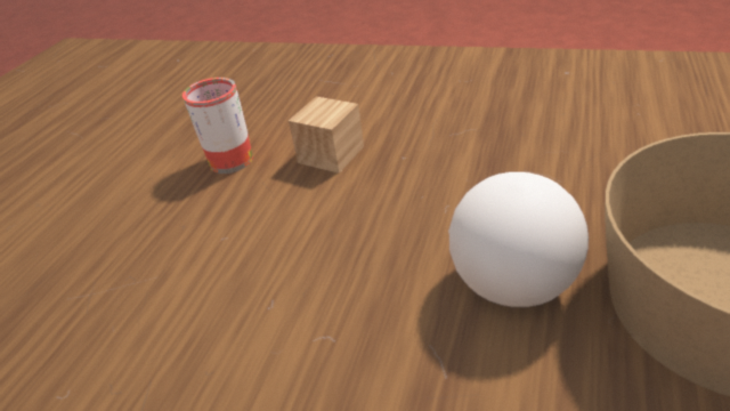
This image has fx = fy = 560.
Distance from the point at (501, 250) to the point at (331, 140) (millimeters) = 170
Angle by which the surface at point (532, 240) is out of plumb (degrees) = 40
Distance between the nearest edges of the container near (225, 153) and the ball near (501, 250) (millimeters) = 182
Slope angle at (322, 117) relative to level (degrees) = 0
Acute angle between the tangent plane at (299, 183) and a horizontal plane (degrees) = 0
